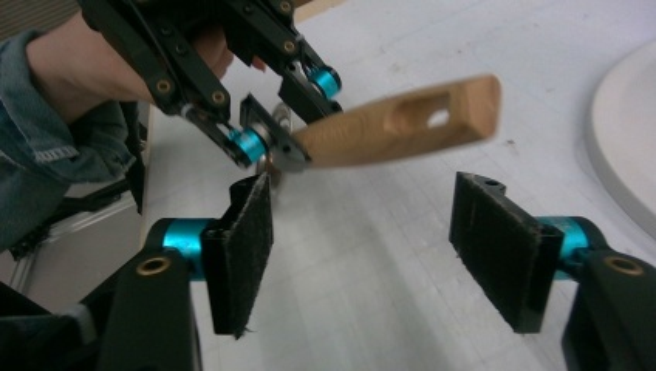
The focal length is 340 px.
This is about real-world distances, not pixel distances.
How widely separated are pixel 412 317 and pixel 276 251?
0.090 m

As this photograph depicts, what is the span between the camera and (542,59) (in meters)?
0.251

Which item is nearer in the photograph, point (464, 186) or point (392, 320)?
point (464, 186)

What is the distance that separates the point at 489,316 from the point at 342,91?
8.30 inches

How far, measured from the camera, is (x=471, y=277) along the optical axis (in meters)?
0.167

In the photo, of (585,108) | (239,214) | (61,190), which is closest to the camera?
(239,214)

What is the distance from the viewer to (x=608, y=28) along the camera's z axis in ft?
0.825

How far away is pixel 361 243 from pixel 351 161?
0.075m

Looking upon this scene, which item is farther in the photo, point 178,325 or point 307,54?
point 307,54

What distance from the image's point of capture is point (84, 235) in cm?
130.5

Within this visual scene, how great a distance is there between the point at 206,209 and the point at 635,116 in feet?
0.905

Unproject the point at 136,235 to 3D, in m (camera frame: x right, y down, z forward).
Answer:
(-0.696, 0.186, 1.219)

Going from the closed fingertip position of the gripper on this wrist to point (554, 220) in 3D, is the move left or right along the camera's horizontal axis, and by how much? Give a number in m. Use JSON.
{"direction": "right", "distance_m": 0.045}

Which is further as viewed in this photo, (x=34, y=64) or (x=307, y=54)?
(x=34, y=64)

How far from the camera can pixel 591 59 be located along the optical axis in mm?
237

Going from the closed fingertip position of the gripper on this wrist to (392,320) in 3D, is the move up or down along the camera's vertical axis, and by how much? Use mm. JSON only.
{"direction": "down", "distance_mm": 60}

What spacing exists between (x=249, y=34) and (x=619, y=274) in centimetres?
17.0

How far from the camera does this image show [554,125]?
210 mm

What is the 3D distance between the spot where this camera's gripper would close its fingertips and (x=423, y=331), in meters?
0.085

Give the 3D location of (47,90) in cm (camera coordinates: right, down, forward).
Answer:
(-18.6, -6.3, 22.1)

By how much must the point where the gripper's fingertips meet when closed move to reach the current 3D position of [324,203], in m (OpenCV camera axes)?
(-0.012, 0.006, 0.111)

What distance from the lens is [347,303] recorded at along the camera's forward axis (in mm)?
176

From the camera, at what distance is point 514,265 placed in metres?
0.078

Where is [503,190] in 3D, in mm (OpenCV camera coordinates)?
(49, 2, 94)

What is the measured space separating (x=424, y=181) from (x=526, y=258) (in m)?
0.140

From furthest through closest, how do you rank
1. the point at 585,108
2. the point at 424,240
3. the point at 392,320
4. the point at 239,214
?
the point at 585,108 > the point at 424,240 > the point at 392,320 > the point at 239,214

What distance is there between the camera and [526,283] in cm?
7.4
